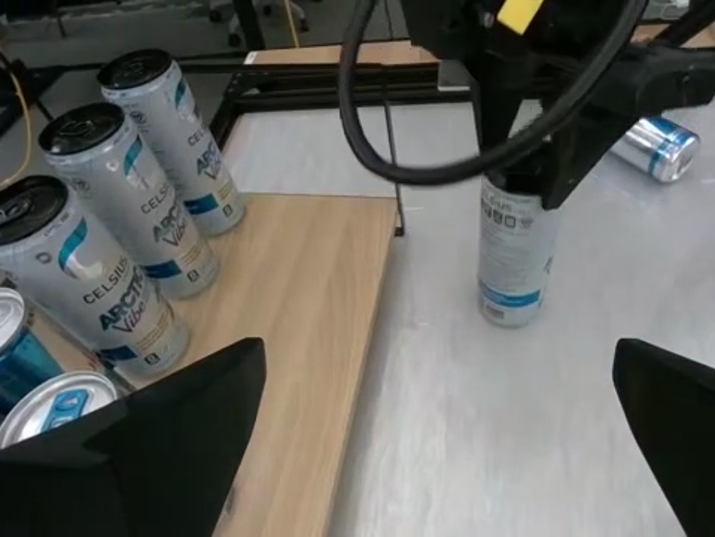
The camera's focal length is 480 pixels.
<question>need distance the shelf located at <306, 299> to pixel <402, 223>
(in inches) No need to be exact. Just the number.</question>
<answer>6</answer>
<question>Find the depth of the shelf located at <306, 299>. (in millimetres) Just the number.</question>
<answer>396</answer>
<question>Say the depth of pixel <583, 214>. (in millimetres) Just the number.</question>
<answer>464</answer>
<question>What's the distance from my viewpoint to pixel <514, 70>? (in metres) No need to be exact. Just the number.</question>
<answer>0.25</answer>
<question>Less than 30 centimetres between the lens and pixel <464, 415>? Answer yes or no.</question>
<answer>no</answer>
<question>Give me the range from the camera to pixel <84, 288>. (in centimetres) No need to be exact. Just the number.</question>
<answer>29</answer>
